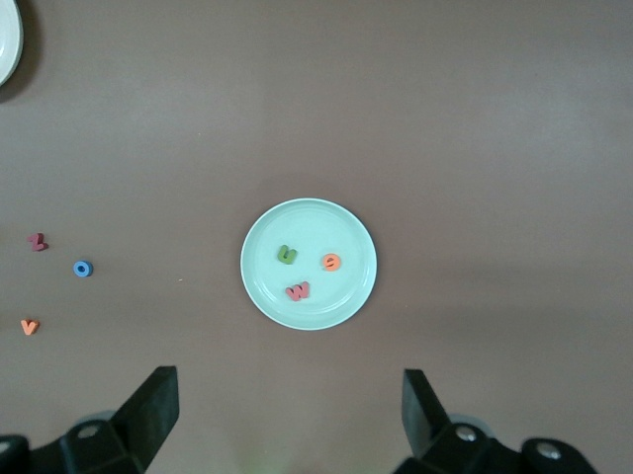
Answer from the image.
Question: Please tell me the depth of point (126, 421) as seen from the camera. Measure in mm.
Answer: 113 millimeters

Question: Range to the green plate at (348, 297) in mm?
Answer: 576 millimeters

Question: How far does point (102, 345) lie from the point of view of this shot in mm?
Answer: 620 millimeters

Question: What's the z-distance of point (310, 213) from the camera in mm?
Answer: 560 millimeters

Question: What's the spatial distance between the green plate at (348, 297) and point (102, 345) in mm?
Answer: 410 millimeters

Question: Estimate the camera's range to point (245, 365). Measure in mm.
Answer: 616 millimeters

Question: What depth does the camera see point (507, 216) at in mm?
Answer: 556 millimeters

